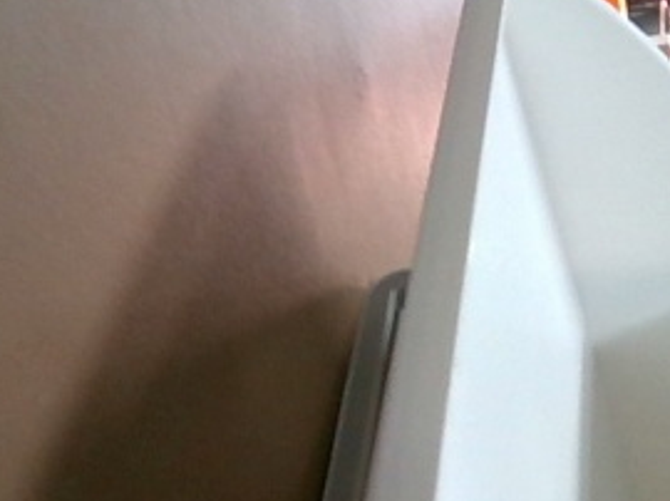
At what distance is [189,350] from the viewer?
0.836ft

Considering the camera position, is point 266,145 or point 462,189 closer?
point 462,189

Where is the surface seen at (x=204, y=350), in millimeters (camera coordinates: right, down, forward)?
(-35, 27, 262)

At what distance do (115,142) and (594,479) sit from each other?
19.2cm

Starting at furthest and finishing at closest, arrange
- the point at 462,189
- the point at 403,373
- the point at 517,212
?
the point at 517,212
the point at 462,189
the point at 403,373

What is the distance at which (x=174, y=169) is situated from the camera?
0.841 ft

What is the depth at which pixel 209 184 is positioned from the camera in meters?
0.27

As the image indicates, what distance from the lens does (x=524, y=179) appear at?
0.972 feet

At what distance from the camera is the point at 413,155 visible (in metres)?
0.46

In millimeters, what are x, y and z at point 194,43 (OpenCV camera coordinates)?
(-39, -58, 273)

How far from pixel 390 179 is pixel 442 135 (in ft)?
0.68

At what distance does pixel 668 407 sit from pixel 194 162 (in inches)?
7.87

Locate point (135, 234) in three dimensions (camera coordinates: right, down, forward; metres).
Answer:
(-0.048, -0.004, 0.236)

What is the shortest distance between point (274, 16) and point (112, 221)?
12.4cm

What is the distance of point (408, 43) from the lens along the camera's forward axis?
473mm

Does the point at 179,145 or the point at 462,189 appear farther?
the point at 179,145

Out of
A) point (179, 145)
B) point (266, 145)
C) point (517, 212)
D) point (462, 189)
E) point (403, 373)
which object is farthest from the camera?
point (266, 145)

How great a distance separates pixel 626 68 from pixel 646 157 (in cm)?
3.5

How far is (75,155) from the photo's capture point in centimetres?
21.7

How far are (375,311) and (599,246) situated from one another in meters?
0.09

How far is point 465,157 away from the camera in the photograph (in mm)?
213

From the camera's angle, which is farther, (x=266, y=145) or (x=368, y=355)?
(x=368, y=355)

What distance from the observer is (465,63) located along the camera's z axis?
0.24m
